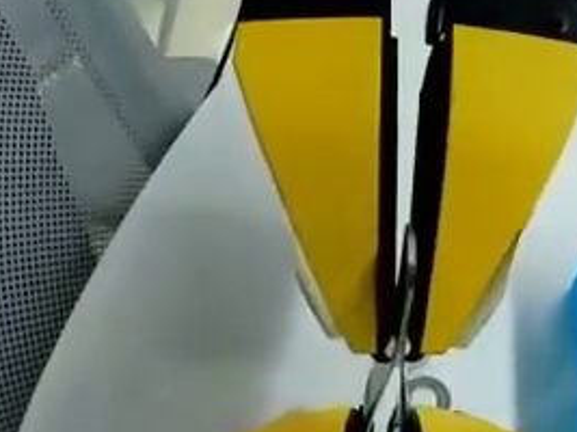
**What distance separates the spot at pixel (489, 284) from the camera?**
0.057 m

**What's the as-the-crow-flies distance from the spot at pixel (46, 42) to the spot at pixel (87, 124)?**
0.053 m

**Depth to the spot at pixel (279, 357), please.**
0.171 m

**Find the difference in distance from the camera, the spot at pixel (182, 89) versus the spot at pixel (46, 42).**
0.081 m

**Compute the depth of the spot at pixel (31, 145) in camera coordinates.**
0.212 m

